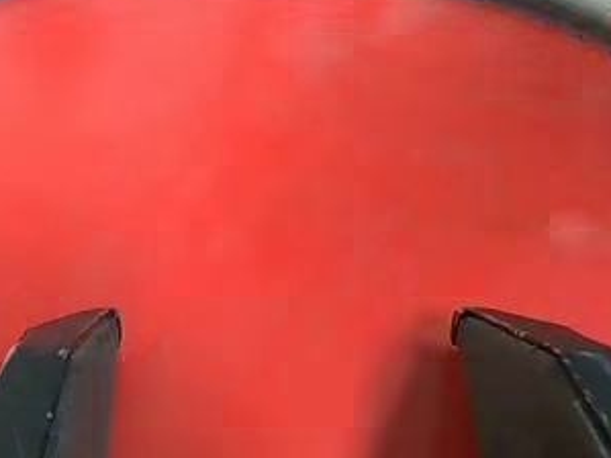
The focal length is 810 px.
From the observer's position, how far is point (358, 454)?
9.9cm

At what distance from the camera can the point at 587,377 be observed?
0.249 ft

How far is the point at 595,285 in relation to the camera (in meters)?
0.118

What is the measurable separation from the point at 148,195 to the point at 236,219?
14mm

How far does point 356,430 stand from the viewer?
10.1cm

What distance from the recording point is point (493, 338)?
92mm

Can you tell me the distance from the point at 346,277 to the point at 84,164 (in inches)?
1.79

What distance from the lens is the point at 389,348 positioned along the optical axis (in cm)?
10.9

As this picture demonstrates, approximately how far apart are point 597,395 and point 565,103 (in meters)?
0.078

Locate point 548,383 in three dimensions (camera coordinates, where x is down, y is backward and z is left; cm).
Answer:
(1.5, -7.8, -2.3)

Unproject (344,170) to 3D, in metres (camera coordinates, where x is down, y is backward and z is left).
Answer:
(-0.009, -0.130, -0.006)

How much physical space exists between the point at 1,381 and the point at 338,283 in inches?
2.21

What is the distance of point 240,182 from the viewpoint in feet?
0.416

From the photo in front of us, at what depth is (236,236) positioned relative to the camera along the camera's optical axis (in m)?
0.120

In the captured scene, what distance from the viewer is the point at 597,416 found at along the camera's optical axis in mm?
71

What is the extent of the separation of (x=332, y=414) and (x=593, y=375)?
0.118ft

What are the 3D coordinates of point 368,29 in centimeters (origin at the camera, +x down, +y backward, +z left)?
(-3.6, -15.0, -1.1)
